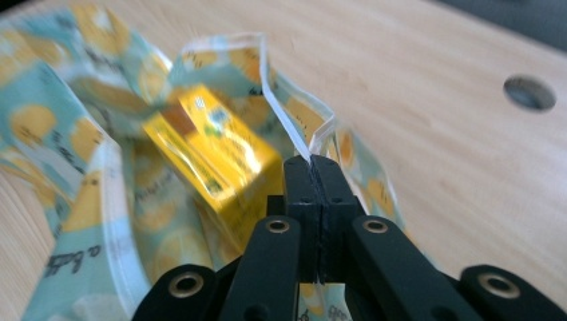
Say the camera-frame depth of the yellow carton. ~12.6 centimetres
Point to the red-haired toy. I don't see a red-haired toy.
